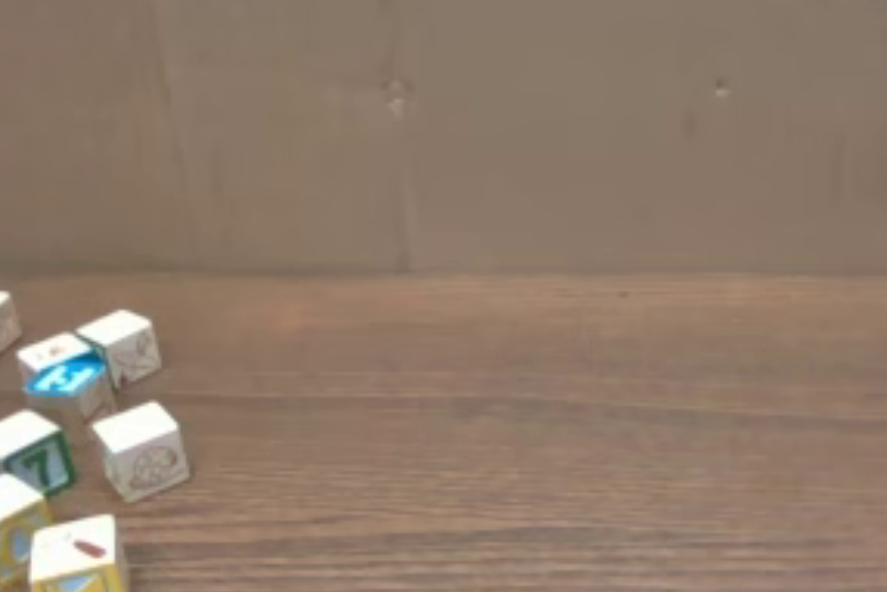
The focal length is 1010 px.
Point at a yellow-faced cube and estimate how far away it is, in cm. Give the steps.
Location: (79, 584)
Edge pixels: (33, 588), (124, 567)
Apparent span = sqrt((124 - 33)^2 + (588 - 567)^2) = 93 px
Physical span: about 3.2 cm
Distance = focal length * physical span / apparent span = 1010 * 3.2 / 93 = 34.8 cm
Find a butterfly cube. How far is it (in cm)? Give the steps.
Location: (147, 466)
Edge pixels: (127, 410), (158, 491)
Apparent span = sqrt((158 - 127)^2 + (491 - 410)^2) = 87 px
Physical span: about 3.9 cm
Distance = focal length * physical span / apparent span = 1010 * 3.9 / 87 = 45.3 cm
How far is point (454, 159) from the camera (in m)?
0.621
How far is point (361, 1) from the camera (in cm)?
59.1
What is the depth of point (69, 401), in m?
0.482
